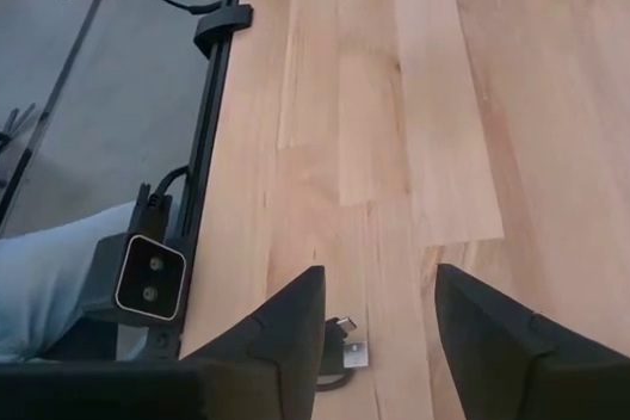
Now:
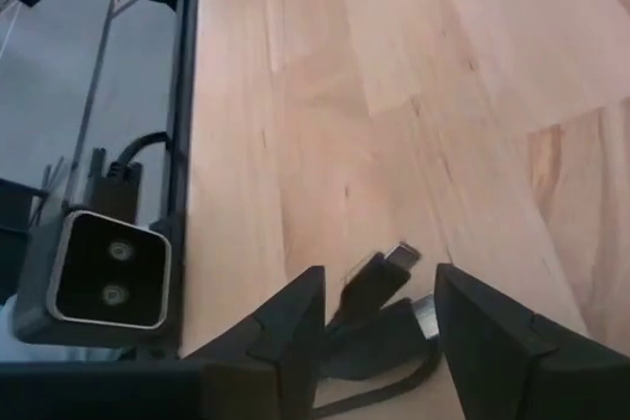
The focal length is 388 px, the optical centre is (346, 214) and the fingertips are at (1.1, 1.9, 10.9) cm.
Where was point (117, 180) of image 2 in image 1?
[155, 209]
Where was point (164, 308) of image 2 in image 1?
[177, 306]
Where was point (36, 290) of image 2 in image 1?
[108, 287]
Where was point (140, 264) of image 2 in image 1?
[165, 273]
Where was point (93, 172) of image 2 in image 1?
[141, 202]
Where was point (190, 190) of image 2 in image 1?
[202, 221]
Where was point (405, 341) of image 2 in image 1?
[335, 363]
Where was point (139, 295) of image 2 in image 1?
[162, 294]
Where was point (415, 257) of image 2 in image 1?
[353, 327]
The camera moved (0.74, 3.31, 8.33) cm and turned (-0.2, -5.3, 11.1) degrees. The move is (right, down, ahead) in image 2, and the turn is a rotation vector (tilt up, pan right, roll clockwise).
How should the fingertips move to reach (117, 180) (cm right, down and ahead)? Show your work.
In image 1: (155, 209)
Lens distortion: small
With the camera's turn undone = (155, 209) rotated by (0.2, 5.3, -11.1) degrees = (200, 240)
Shift in x = 200 - 117 = 83 px
Pixels from centre = 200 - 346 = -146 px
Depth = (focal length · move right - pixels from centre · move ahead) / shift = (388 · 0.74 - (-146) · 8.33) / 83 = (287.12 - (-1216.18)) / 83 = 1503.3 / 83 = 18.1 cm
Right of the camera = (x - centre x) · depth / focal length = (117 - 346) · 18.1 / 388 = -10.7 cm
Down from the camera = (y - centre y) · depth / focal length = (180 - 214) · 18.1 / 388 = -1.6 cm
Offset = (right, down, depth) - fingertips = (-10.7, -1.6, 18.1) - (1.1, 1.9, 10.9) = (-11.8, -3.5, 7.2) cm
Between the fingers? no
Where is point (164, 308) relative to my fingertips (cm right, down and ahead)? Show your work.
In image 1: (177, 306)
Lens distortion: small
With the camera's turn undone = (177, 306) rotated by (0.2, 5.3, -11.1) degrees = (238, 328)
Shift in x = 238 - 164 = 74 px
Pixels from centre = 238 - 346 = -108 px
Depth = (focal length · move right - pixels from centre · move ahead) / shift = (388 · 0.74 - (-108) · 8.33) / 74 = (287.12 - (-899.64)) / 74 = 1186.76 / 74 = 16.0 cm
Right of the camera = (x - centre x) · depth / focal length = (164 - 346) · 16.0 / 388 = -7.5 cm
Down from the camera = (y - centre y) · depth / focal length = (308 - 214) · 16.0 / 388 = 3.9 cm
Offset = (right, down, depth) - fingertips = (-7.5, 3.9, 16.0) - (1.1, 1.9, 10.9) = (-8.6, 2.0, 5.1) cm
Between the fingers? no
